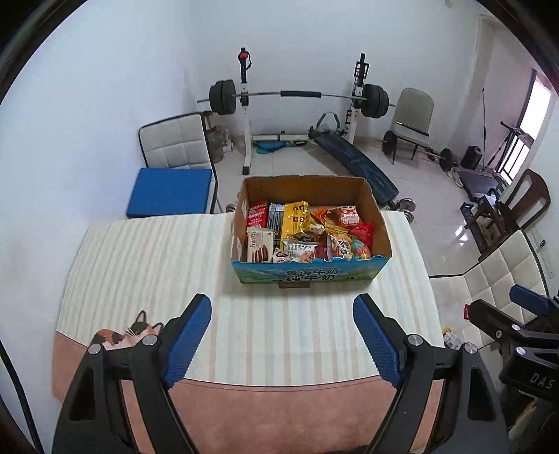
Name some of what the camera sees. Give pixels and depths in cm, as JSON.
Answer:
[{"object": "cardboard box", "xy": [311, 272], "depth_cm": 43.5}, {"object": "striped table", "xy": [147, 265], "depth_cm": 51.4}]

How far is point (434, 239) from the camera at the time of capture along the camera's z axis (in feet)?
4.53

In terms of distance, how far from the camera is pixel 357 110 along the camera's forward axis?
1549 millimetres

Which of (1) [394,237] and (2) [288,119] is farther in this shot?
(2) [288,119]

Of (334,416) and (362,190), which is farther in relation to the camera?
(362,190)

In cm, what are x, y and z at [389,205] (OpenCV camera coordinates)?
(87.9, -25.2, 154.6)

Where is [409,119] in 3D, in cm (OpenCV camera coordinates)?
(129.9, -116.3, 160.4)

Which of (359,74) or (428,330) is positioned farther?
(359,74)

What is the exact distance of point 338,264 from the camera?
39.8 centimetres

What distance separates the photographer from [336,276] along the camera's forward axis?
459mm

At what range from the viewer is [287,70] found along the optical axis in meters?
1.48

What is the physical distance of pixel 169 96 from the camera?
112.6 cm

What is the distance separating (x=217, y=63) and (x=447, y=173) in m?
2.71

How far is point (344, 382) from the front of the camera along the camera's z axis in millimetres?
355

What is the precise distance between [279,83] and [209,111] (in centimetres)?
68.1

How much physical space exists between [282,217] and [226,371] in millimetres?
384

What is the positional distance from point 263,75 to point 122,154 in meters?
1.41

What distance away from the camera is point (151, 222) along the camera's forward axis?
1.975 feet
